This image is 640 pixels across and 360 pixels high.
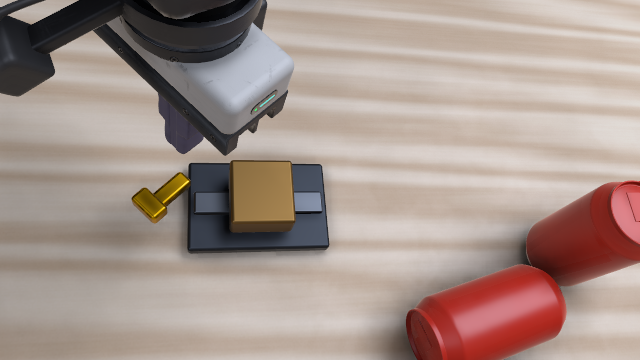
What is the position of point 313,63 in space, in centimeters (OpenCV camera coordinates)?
(-0.7, -11.9, 54.8)

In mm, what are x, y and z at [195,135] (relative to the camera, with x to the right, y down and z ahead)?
(-84, -30, 363)

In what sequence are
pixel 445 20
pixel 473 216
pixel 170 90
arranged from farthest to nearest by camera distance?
pixel 445 20 → pixel 473 216 → pixel 170 90

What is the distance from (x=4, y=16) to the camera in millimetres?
211

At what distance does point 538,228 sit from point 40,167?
440 millimetres

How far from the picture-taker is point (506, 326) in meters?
0.408

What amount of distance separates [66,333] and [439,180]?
0.350 metres

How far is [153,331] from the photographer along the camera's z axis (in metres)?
0.417

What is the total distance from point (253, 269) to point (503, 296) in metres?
0.203

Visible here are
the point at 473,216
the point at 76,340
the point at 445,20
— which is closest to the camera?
the point at 76,340

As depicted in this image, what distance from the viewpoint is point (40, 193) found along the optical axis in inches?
17.36

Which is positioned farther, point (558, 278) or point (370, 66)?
point (370, 66)

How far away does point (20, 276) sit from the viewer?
16.26 inches

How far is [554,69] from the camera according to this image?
613 millimetres

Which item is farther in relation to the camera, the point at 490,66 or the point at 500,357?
the point at 490,66

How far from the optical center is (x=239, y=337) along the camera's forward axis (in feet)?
1.403

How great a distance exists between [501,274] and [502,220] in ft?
0.298

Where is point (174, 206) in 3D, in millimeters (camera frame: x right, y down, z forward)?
(-125, 23, 459)

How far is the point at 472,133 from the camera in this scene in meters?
0.554

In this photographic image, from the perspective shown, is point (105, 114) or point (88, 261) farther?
point (105, 114)

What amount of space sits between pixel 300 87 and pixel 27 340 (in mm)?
320

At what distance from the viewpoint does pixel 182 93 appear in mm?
270
